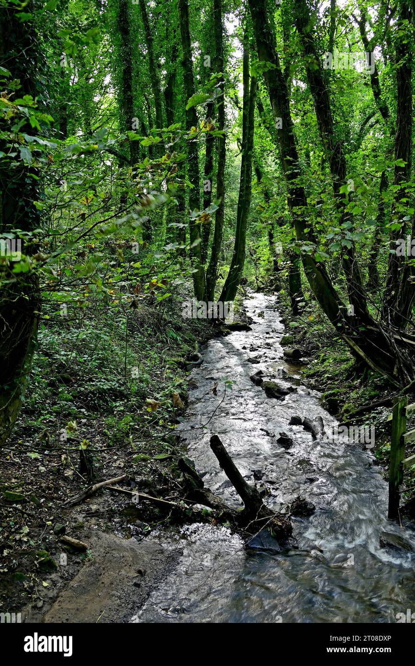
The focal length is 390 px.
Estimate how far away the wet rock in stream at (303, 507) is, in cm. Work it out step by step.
Edge pixels: (289, 508), (315, 508)
Physical size ≈ 37.0 cm
Apparent size = 315 - 289 = 26 px
Distance from the camera = focal length × physical size / apparent size = 390 × 37.0 / 26 = 555.0 cm
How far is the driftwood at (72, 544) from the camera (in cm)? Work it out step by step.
Edge pixels: (60, 536), (87, 550)
Physical size ≈ 31.8 cm
Apparent size = √((87 - 60)² + (550 - 536)²) = 30 px
Distance from the camera = focal length × physical size / apparent size = 390 × 31.8 / 30 = 413.4 cm
